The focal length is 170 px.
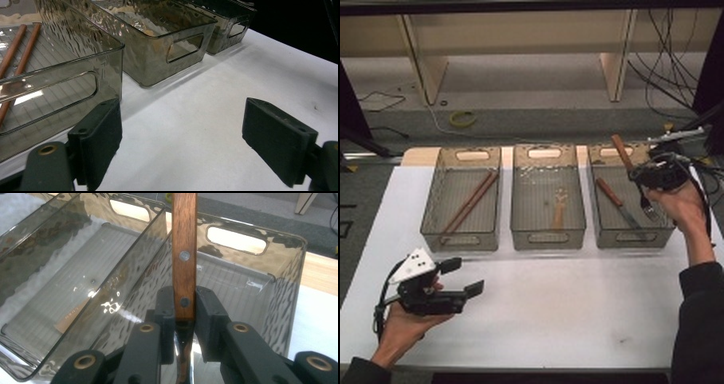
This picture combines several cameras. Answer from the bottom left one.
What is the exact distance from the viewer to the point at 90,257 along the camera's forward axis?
312mm

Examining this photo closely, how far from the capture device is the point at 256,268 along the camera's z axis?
0.879 ft

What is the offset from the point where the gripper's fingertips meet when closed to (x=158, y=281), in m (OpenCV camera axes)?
(-0.022, -0.017, 0.131)

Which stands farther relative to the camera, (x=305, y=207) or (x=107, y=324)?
(x=305, y=207)

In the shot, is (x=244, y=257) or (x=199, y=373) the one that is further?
(x=244, y=257)

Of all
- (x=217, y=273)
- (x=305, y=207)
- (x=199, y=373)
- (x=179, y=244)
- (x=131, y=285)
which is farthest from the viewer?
(x=305, y=207)

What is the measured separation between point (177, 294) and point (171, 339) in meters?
0.022

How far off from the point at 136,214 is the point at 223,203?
4.620ft

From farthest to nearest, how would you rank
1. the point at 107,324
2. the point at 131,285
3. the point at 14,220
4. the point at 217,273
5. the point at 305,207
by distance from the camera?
1. the point at 305,207
2. the point at 14,220
3. the point at 217,273
4. the point at 131,285
5. the point at 107,324

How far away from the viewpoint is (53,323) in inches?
9.87

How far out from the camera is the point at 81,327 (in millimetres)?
180

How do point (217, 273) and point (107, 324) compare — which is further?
point (217, 273)

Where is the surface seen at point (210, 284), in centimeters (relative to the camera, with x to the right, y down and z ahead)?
(6.4, -0.7, 26.8)

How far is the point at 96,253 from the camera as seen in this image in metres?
0.316

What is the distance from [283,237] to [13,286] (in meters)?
0.367

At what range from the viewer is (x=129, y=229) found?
0.342 m

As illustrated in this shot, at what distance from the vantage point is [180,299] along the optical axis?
8.5 cm

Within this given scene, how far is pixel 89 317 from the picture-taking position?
0.614 feet

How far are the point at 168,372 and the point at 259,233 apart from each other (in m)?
0.207

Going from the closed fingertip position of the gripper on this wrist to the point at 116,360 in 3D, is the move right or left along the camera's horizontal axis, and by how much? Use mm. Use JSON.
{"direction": "left", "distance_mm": 28}

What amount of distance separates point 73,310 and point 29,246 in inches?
4.36

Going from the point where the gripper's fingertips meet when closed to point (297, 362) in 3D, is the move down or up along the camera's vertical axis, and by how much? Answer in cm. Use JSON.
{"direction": "down", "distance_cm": 1.7}

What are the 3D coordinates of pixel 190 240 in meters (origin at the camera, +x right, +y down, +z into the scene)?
(0.010, -0.023, 0.083)

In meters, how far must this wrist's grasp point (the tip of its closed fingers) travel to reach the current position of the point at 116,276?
0.118

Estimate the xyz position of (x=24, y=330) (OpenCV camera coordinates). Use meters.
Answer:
(-0.208, 0.062, 0.248)

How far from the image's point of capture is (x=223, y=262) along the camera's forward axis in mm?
286

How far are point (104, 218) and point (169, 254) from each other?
191 millimetres
